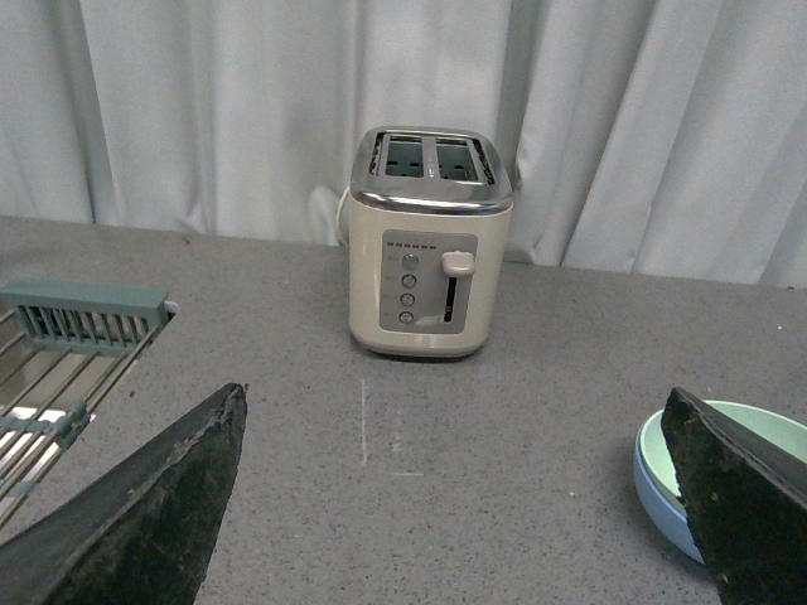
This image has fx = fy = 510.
Estimate the straight-line distance from the gripper tips to the green bowl seen at (783, 431). In cm, please.
Around 41.6 centimetres.
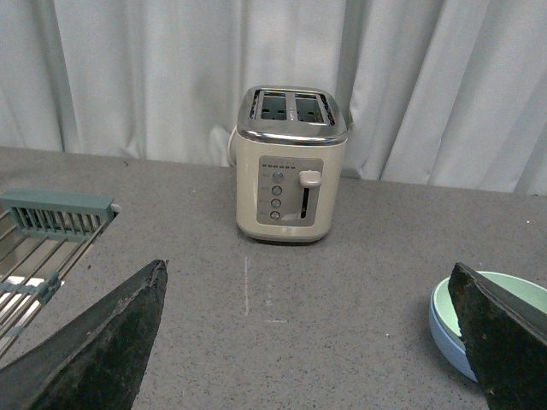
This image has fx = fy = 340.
Estimate the straight-line distance from the gripper tips to the green bowl seen at (531, 292). In cm, please.
Around 41.5 centimetres.
